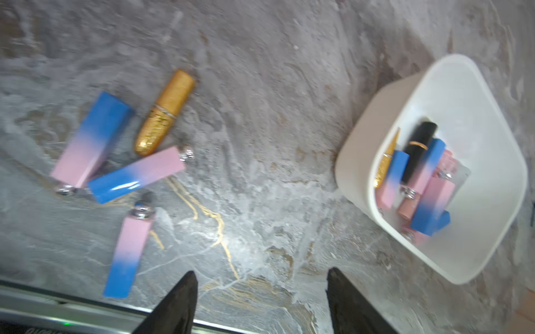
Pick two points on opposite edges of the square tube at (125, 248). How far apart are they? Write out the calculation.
Real span ≈ 2.1 cm
Edges: (116, 245), (141, 253)
Apparent span = √((141 − 116)² + (253 − 245)²) = 26 px
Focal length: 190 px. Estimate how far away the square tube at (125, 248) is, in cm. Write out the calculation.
Depth = focal length × real span ÷ apparent span = 190 × 2.1 ÷ 26 = 15.3 cm
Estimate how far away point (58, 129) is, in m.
0.145
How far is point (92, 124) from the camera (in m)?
0.135
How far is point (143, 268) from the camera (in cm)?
17.9
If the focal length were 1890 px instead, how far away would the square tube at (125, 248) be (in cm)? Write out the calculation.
Depth = focal length × real span ÷ apparent span = 1890 × 2.1 ÷ 26 = 152.7 cm
